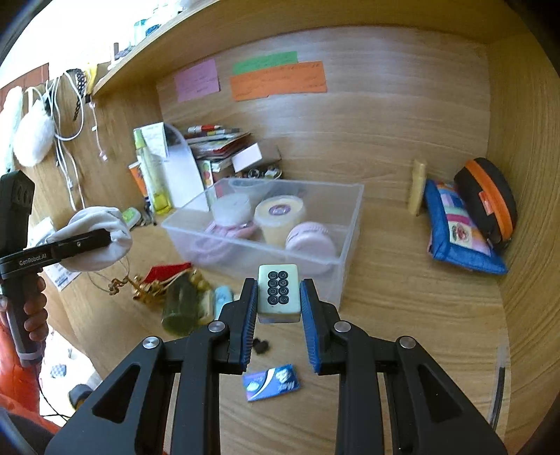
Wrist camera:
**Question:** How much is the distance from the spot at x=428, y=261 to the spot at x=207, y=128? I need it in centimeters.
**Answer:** 50.5 centimeters

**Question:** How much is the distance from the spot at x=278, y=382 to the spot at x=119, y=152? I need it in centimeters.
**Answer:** 58.6 centimeters

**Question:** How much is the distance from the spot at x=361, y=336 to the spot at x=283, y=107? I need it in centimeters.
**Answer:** 42.4 centimeters

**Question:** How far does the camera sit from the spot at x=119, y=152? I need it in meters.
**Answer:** 0.417 meters

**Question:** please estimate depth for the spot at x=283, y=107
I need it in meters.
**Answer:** 0.379 meters

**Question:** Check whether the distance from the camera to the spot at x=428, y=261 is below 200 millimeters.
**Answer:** nope

